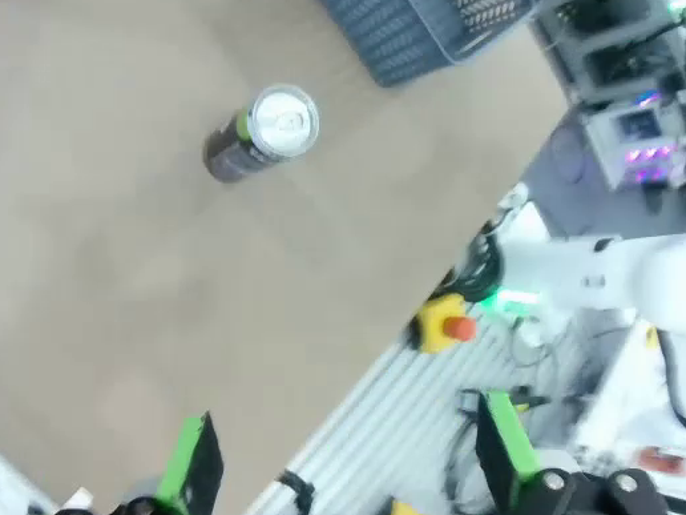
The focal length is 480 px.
**What's the extra depth of point (484,486) beyond point (23,224)?**
48.5 centimeters

**Please determine how far apart point (23,224) and point (630,244) are.**
77.2 centimeters

**I need the depth offset of point (613,105) relative to point (630,244), please.**
153.2 centimeters

**Point (606,83) — depth?**
211.9 centimeters

**What's the z-distance of point (120,190) from the camera?**
41.2 centimeters

**Checking: how far is point (184,389) from my camera right now?**
44.1 centimeters

